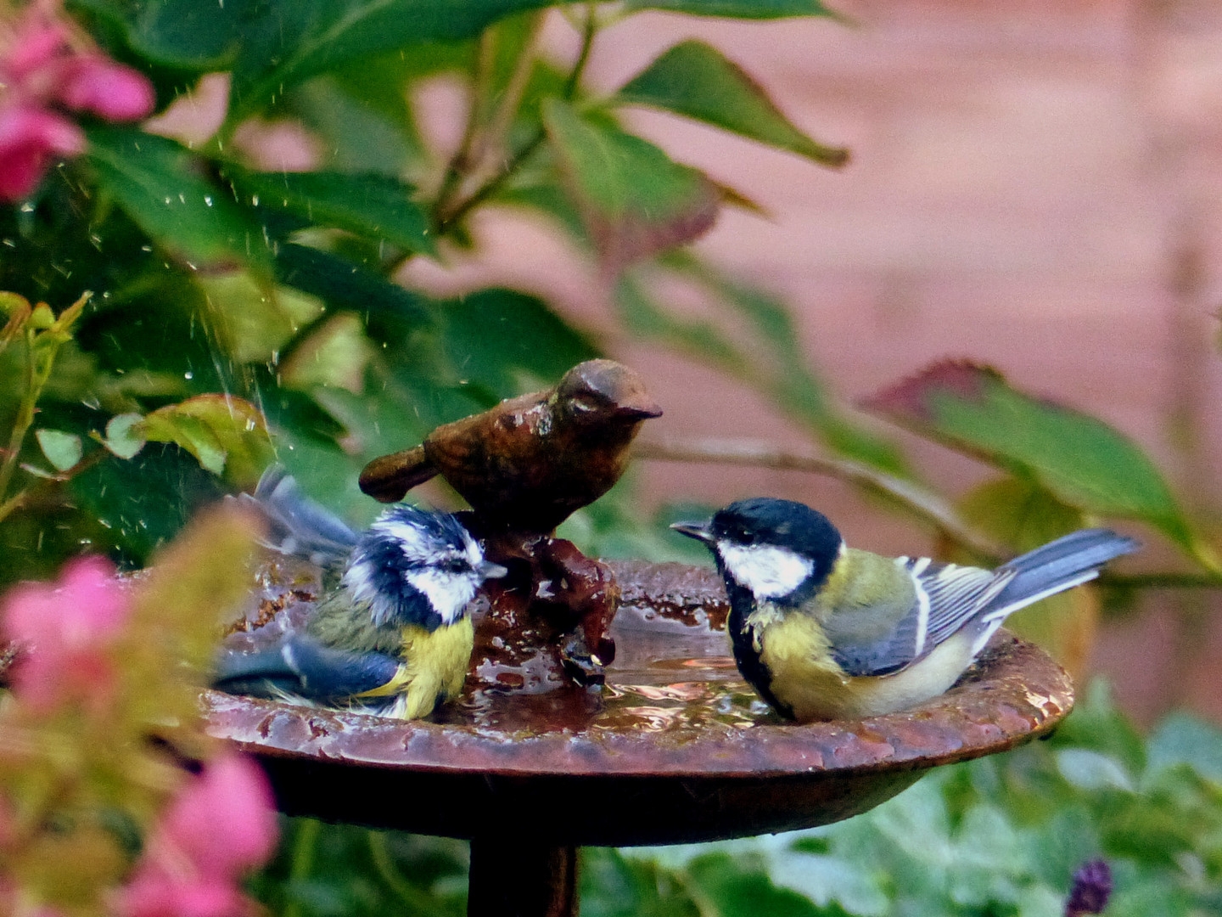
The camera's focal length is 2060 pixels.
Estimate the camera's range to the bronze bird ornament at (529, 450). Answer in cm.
Roughly 55.9 cm.
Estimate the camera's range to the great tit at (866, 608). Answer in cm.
Roughly 59.1 cm.
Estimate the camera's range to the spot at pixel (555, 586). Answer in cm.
Roughly 57.9 cm.
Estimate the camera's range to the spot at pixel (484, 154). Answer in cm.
Roughly 75.4 cm.
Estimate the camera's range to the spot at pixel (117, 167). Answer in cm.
Roughly 58.2 cm.
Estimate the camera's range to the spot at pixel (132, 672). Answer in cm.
Roughly 32.0 cm.
